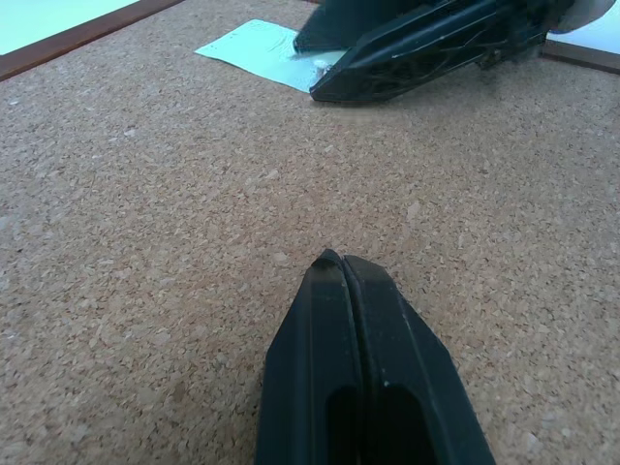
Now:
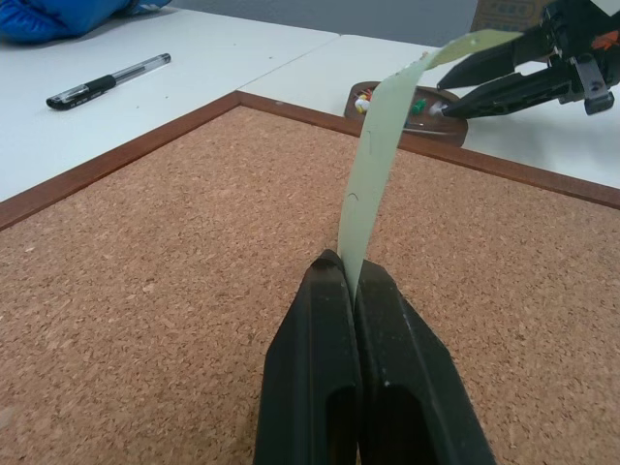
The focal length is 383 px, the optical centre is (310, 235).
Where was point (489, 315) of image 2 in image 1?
[456, 154]
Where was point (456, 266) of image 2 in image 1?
[430, 117]
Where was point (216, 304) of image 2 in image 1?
[193, 144]
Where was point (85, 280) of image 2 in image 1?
[70, 127]
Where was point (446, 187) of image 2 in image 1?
hidden
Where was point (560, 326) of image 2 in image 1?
[523, 164]
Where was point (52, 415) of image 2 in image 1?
[44, 223]
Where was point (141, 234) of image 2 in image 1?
[123, 91]
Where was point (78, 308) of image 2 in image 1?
[64, 148]
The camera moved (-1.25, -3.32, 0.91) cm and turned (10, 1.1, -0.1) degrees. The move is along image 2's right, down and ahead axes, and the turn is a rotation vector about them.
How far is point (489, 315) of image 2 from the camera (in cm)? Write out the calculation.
In image 1: (456, 154)
Lens distortion: small
Without the rotation = (456, 154) rotated by (-10, -1.1, 0.1) degrees = (445, 223)
Disparity in y = 223 − 315 = -92 px
Pixels from centre = 223 − 235 = -12 px
Depth = (focal length × move down − pixels from centre × move ahead) / disparity = (383 × (-3.32) − (-12) × 0.91) / (-92) = (-1271.56 − (-10.92)) / (-92) = -1260.64 / (-92) = 13.7 cm
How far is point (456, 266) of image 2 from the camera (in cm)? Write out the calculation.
In image 1: (430, 117)
Lens distortion: small
Without the rotation = (430, 117) rotated by (-10, -1.1, 0.1) degrees = (418, 188)
Disparity in y = 188 − 266 = -78 px
Pixels from centre = 188 − 235 = -47 px
Depth = (focal length × move down − pixels from centre × move ahead) / disparity = (383 × (-3.32) − (-47) × 0.91) / (-78) = (-1271.56 − (-42.77)) / (-78) = -1228.79 / (-78) = 15.8 cm
